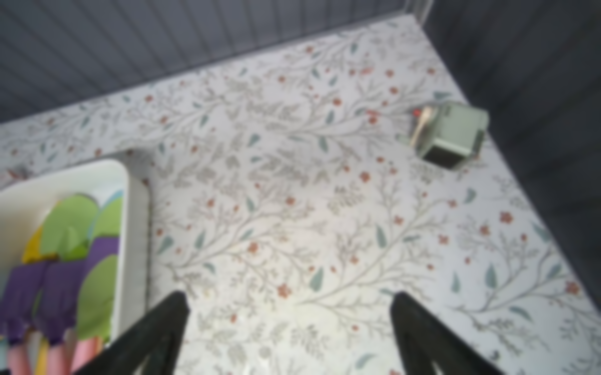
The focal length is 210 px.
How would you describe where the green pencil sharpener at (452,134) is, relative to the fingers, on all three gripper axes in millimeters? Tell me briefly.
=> About 224 millimetres right, 14 millimetres up and 231 millimetres forward.
